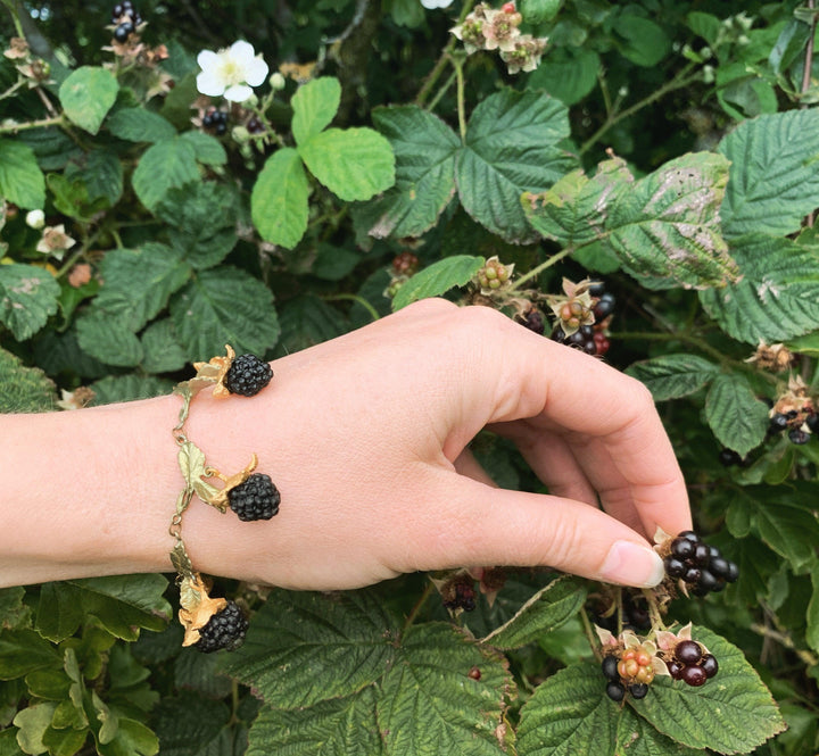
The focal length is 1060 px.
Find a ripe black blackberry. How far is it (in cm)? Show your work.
Location: (698, 565)
Opposite edges: (668, 547), (731, 582)
Apparent size = sqrt((731 - 668)**2 + (582 - 547)**2) = 72 px
Real size ~ 2.0 cm
Depth = focal length * real size / apparent size = 1060 * 2.0 / 72 = 29.4 cm
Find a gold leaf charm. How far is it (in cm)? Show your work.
Location: (197, 607)
Opposite edges: (192, 645), (199, 574)
Apparent size = sqrt((199 - 192)**2 + (645 - 574)**2) = 71 px
Real size ~ 1.9 cm
Depth = focal length * real size / apparent size = 1060 * 1.9 / 71 = 28.4 cm
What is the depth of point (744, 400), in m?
0.335
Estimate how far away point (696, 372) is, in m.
0.343
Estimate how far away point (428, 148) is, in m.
0.357
